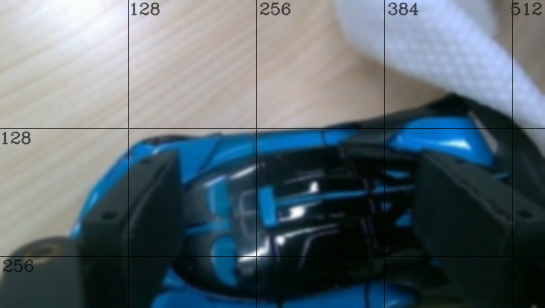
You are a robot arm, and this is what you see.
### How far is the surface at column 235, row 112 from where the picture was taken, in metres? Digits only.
0.156

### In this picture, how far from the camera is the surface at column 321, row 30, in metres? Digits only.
0.185

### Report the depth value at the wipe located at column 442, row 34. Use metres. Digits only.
0.095

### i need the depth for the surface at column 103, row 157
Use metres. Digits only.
0.141

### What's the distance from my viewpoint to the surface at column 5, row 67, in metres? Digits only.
0.159

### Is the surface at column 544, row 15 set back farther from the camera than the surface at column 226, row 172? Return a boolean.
true

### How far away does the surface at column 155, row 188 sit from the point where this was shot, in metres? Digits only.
0.076

